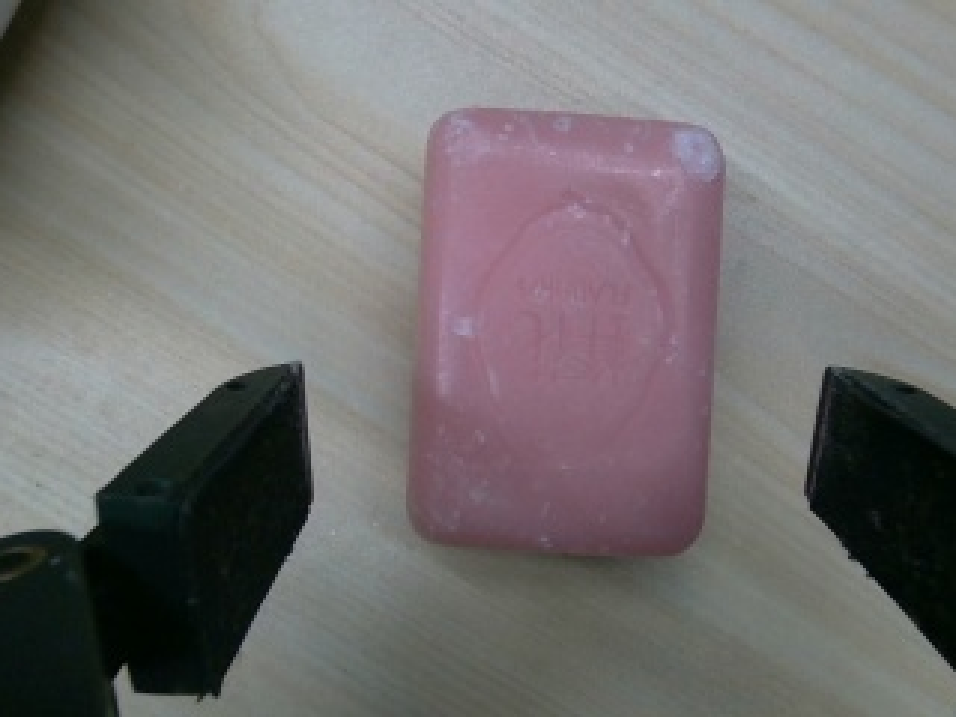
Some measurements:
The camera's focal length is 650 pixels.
Query: Would you mind estimating how wide the pink soap bar seen at <563, 327> is in millimeters?
Result: 52 millimeters.
Query: Determine the length of the pink soap bar seen at <563, 327>. In millimeters, please.
Result: 77 millimeters.
